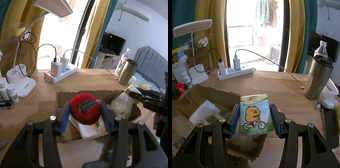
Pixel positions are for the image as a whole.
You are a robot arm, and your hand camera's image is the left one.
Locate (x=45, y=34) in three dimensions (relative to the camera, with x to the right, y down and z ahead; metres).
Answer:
(-0.808, -1.055, 1.286)

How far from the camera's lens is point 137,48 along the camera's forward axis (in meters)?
1.63

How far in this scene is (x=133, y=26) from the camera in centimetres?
138.6

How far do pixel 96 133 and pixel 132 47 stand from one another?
89.55 inches

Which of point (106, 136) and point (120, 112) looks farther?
point (120, 112)

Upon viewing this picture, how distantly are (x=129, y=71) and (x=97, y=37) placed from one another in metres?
0.78

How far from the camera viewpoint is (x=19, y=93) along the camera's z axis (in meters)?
0.20

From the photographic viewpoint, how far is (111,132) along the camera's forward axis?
6.4 cm

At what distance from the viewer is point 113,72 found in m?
0.59

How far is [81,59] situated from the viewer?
1.07 metres

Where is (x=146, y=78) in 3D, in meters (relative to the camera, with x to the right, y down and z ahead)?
(1.828, -0.168, 1.766)

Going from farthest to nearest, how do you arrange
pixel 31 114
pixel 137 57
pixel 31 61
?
pixel 137 57
pixel 31 61
pixel 31 114

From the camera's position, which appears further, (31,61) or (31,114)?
(31,61)

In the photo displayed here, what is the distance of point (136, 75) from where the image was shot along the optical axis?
1.49 m

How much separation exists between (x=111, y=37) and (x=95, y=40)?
100.5 cm

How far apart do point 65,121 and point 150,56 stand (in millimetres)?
2444

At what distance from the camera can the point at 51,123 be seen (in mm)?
68

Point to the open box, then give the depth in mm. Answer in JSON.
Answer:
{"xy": [72, 134], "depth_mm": 177}
